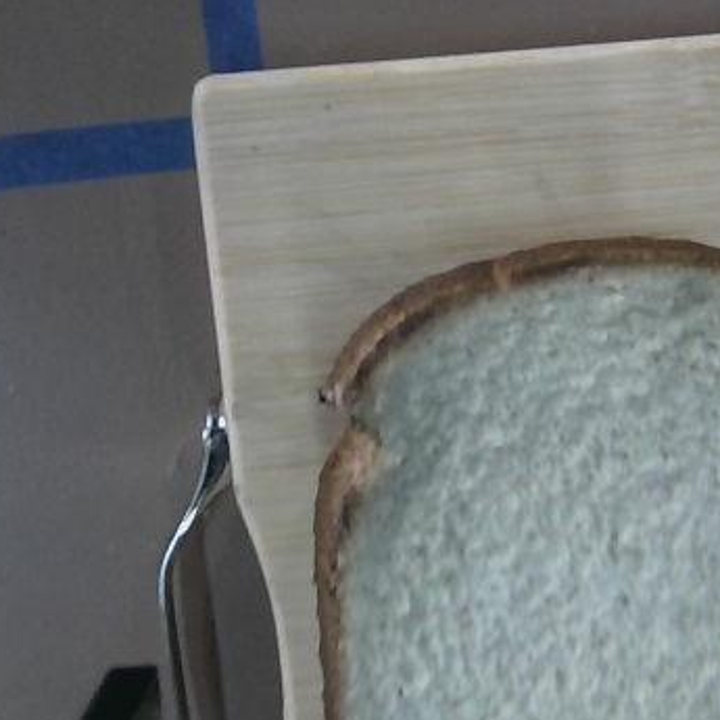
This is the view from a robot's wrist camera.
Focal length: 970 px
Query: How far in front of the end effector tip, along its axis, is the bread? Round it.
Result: About 2 centimeters along the axis.
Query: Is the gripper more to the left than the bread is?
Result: yes
